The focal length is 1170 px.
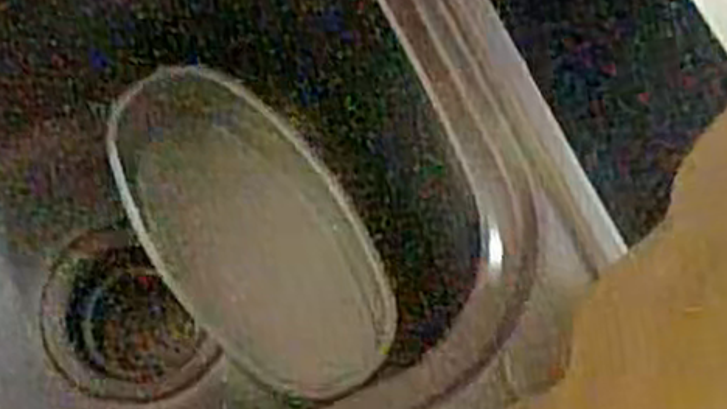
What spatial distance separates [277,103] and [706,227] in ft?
1.080

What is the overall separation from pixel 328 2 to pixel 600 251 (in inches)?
8.49

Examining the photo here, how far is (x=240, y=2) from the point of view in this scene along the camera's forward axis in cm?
65.8

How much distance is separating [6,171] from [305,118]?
0.596 ft

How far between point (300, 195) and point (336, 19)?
107 mm

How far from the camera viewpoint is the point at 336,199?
695 millimetres

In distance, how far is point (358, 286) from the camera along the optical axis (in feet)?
2.245

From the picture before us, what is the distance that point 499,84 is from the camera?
56.9 cm

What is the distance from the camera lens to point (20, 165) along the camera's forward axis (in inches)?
27.07

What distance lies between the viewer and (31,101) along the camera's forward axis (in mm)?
674

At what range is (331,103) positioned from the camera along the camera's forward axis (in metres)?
0.679

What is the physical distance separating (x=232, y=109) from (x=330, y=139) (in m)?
0.061

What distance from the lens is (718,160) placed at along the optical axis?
0.417m

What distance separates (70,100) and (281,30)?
13.4 cm

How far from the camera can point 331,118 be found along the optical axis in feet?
2.244

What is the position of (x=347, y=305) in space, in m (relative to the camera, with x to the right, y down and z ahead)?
(-0.010, 0.058, 0.678)

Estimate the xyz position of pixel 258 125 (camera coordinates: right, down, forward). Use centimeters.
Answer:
(-6.2, -4.7, 69.3)

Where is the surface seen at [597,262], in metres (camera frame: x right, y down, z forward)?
(0.102, 0.025, 0.530)
